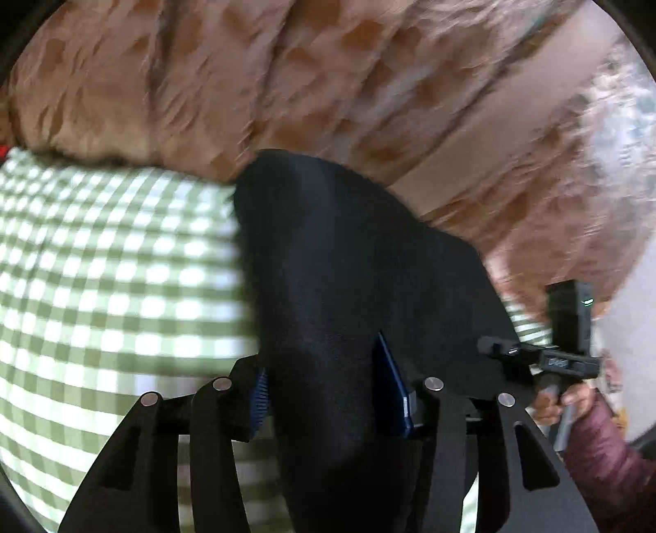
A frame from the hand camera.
Which is nearer to the camera, would you say: the spot at (468, 225) or the spot at (232, 382)?

The spot at (232, 382)

Which is nearer to the camera, would you say: the spot at (447, 421) or the spot at (505, 91)?

The spot at (447, 421)

Which is nearer to the camera, would you say: the spot at (485, 165) or the spot at (177, 144)?

The spot at (177, 144)

Quick one: depth of the spot at (525, 227)?

Roughly 41.1 cm

How much is the distance from the spot at (485, 165) to the spot at (505, 91)?

Roughly 11.7 cm

